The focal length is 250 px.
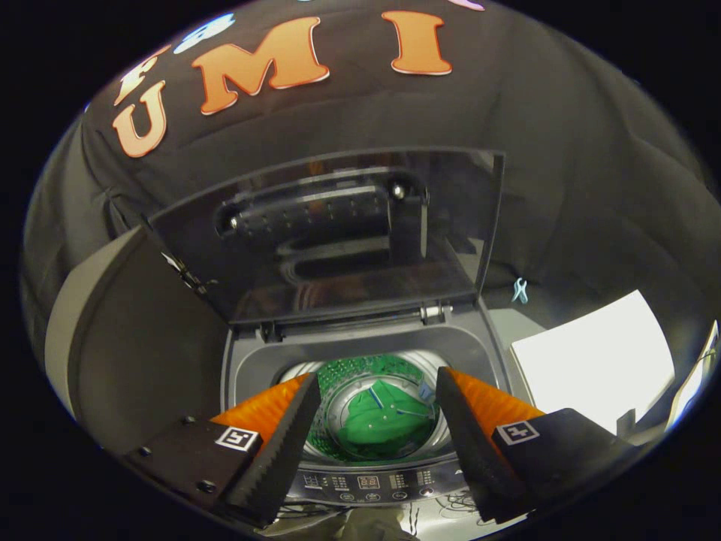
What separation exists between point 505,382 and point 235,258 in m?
0.350

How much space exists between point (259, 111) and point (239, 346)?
25.85 inches

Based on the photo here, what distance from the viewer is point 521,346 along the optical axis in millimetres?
326

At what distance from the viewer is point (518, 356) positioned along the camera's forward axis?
1.034ft

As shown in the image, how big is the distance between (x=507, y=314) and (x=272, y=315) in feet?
3.392

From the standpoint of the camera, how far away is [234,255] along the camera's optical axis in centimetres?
24.1

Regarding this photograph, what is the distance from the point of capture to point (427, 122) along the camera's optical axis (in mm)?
523

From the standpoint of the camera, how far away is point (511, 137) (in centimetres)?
51.5

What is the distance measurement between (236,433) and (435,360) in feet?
1.079

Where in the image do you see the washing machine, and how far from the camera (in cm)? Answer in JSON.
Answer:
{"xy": [249, 361], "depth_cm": 30.5}

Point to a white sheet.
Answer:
(591, 361)

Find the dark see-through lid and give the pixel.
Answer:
(328, 233)

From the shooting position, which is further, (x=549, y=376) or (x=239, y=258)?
(x=549, y=376)

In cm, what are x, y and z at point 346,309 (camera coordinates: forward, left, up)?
(30.9, 1.8, -5.6)

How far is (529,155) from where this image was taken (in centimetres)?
54.0

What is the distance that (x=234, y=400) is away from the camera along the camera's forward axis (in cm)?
25.4

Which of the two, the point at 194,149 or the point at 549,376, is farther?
the point at 194,149

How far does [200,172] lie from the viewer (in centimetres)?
62.3

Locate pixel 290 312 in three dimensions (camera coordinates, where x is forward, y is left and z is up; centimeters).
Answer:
(31.3, 9.4, -6.4)

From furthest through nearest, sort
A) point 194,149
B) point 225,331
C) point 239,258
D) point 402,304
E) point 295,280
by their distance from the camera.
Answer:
1. point 194,149
2. point 225,331
3. point 402,304
4. point 295,280
5. point 239,258
